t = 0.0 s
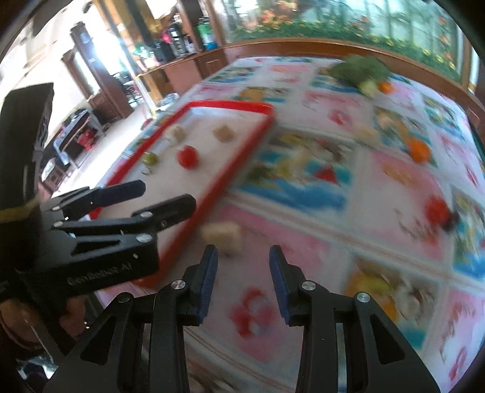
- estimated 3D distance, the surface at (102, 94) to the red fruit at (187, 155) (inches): 155.7
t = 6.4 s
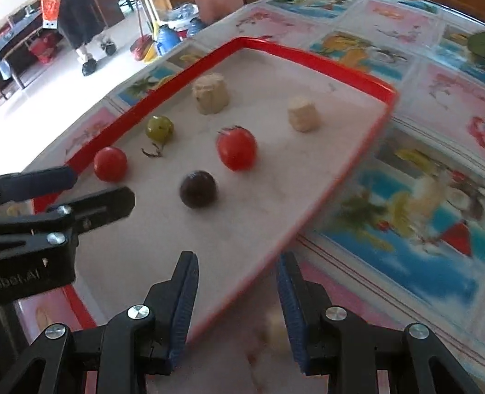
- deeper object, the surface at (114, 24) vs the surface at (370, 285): surface at (114, 24)
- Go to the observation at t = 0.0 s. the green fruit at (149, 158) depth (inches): 10.7
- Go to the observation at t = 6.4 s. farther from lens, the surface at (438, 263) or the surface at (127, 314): surface at (438, 263)
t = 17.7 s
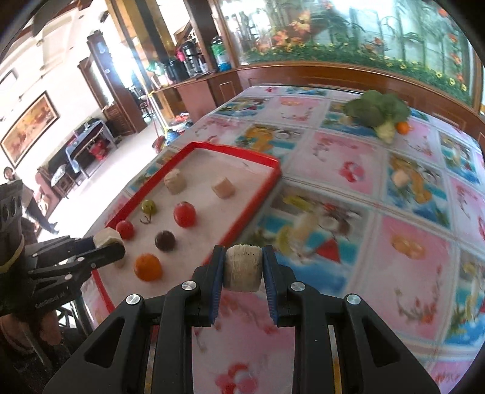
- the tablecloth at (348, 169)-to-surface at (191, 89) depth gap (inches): 43.1
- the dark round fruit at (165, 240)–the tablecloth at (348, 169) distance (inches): 10.5
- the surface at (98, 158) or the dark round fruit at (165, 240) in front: dark round fruit at (165, 240)
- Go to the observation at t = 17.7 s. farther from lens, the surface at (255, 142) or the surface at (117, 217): surface at (255, 142)
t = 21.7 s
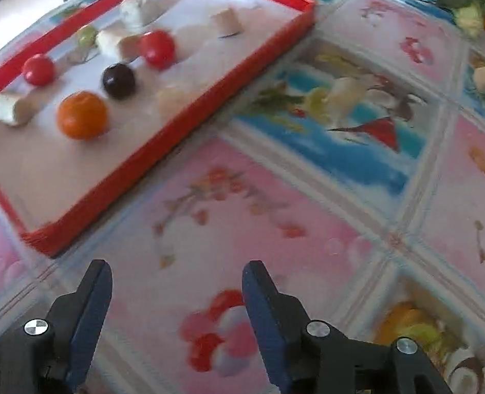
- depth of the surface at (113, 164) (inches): 7.5
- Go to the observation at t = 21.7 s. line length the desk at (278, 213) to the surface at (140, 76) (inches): 6.1
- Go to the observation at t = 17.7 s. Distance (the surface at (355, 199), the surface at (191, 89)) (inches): 62.0
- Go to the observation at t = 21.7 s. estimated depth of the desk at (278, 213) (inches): 7.0
